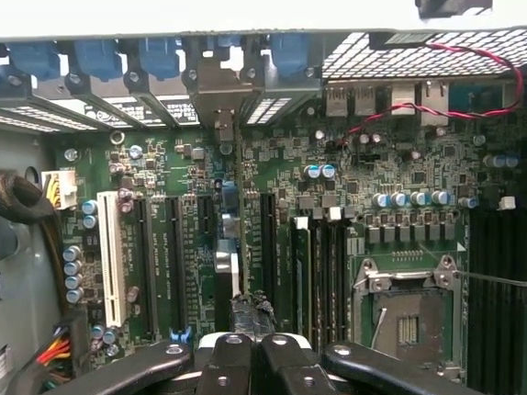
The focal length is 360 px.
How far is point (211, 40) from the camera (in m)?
0.12
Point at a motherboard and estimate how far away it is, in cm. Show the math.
Pixel: (331, 225)
Edge pixels: (63, 228), (468, 245)
Span in the image = √((468 - 63)² + (245 - 228)²) = 405 px
Actual span ≈ 27.3 cm
Depth = focal length · actual span / span in the image = 360 · 27.3 / 405 = 24.3 cm
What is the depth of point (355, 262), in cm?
24.5
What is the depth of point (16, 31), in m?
0.08
